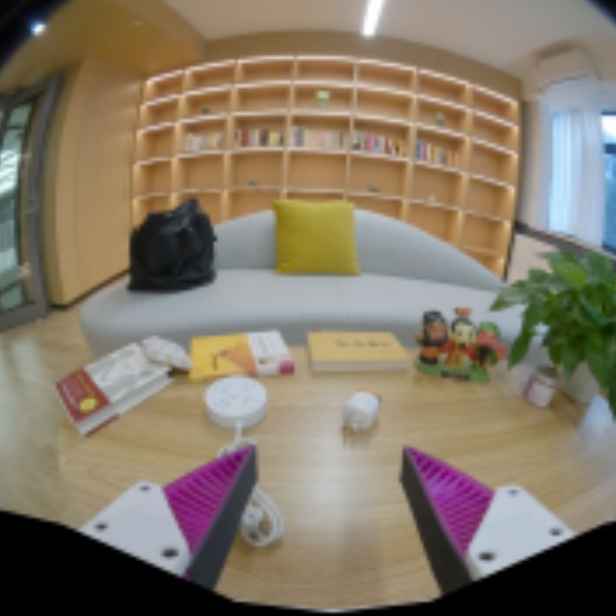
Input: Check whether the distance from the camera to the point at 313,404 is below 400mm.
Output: nope
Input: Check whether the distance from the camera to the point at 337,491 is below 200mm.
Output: nope
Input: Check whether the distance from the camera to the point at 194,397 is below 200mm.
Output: nope
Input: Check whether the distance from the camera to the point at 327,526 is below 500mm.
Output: yep
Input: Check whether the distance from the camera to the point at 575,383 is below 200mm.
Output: nope
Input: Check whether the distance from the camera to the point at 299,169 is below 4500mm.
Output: yep
